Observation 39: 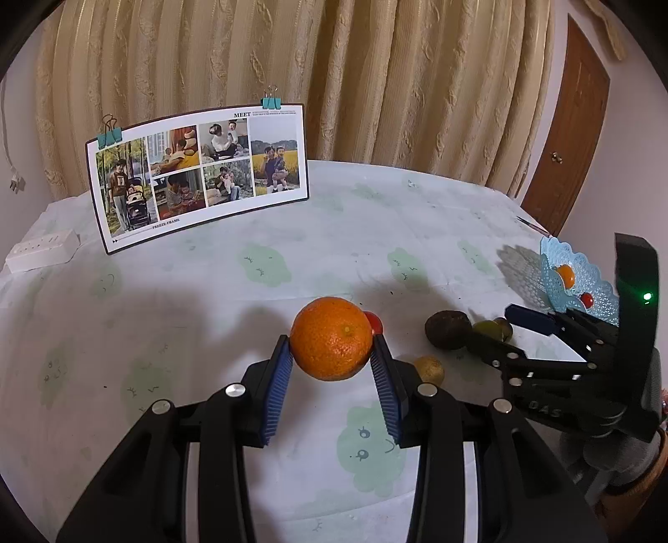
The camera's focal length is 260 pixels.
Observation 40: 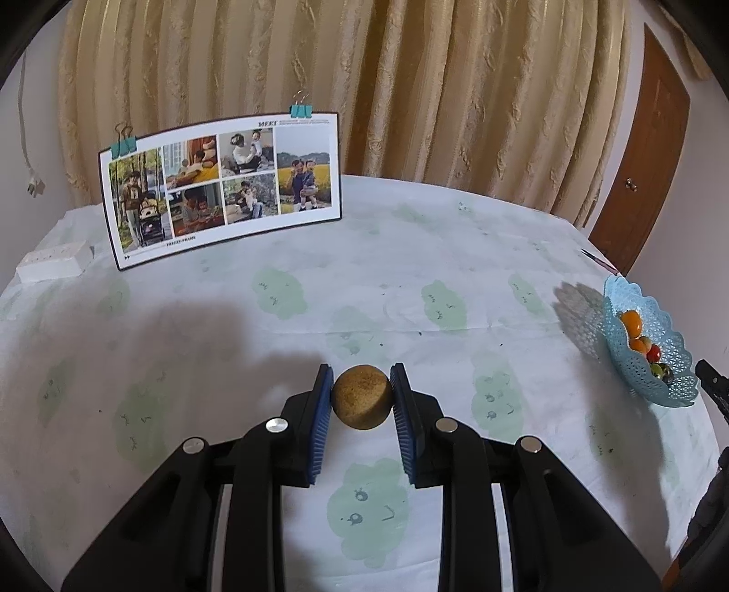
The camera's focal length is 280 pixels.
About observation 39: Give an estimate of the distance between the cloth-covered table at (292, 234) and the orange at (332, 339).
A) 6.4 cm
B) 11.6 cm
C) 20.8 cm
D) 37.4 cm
C
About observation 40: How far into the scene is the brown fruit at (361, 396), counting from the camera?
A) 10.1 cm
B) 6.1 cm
A
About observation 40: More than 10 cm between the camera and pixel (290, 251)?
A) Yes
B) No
A
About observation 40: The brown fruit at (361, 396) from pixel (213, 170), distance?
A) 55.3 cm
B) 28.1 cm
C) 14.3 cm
B
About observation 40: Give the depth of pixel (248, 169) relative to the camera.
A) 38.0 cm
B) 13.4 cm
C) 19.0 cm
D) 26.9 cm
D
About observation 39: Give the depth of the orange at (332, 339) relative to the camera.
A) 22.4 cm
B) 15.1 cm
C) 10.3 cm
C
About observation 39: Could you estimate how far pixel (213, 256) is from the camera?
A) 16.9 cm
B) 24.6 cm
B
